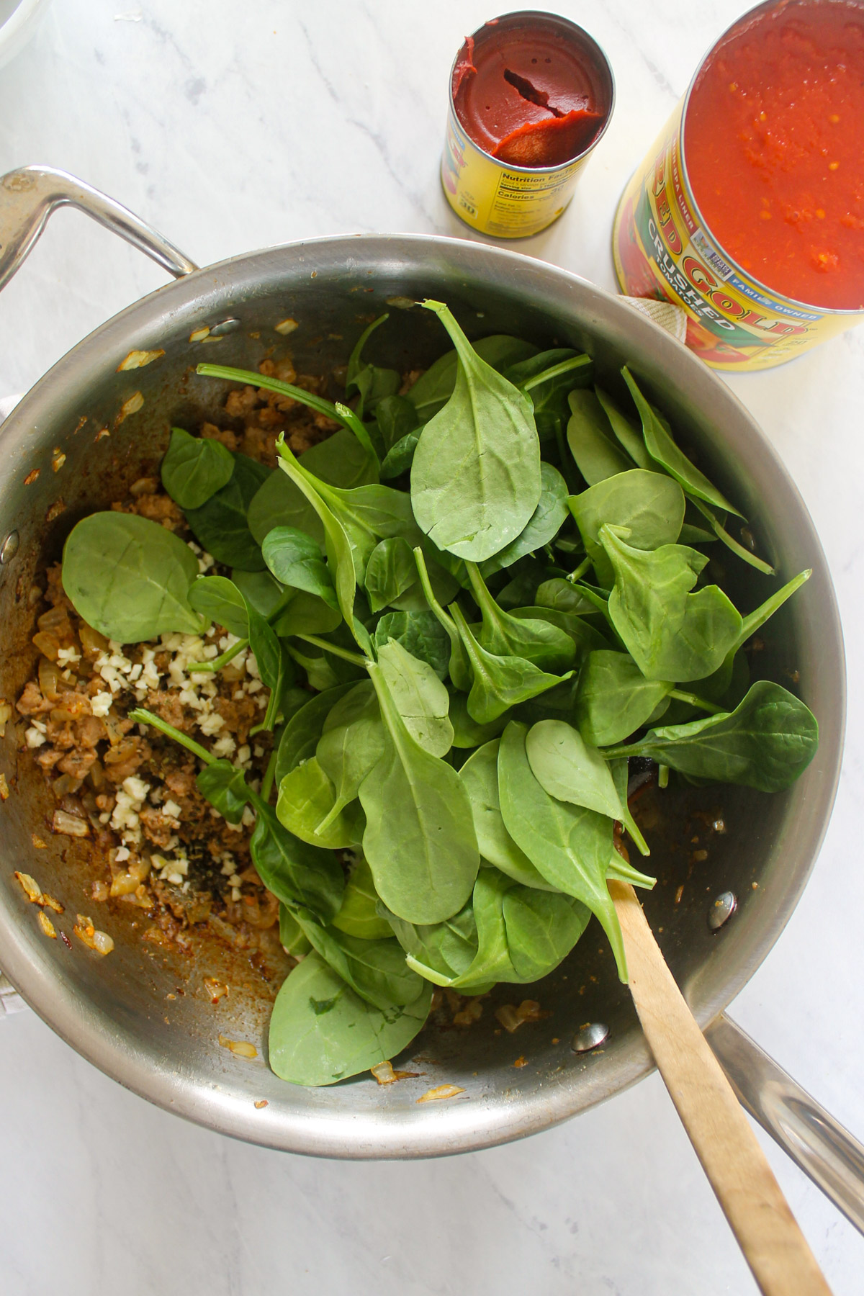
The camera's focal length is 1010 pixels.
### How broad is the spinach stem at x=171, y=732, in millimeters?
Maybe 3 mm.

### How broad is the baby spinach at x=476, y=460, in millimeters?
Maybe 38 mm.

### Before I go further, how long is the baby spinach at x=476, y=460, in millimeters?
Maybe 77 mm.

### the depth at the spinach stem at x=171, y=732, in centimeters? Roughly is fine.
Depth: 35 cm.

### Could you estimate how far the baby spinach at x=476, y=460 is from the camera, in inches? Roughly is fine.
Its depth is about 12 in.

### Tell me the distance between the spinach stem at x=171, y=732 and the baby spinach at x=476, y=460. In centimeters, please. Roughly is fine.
Best guess: 14 cm.

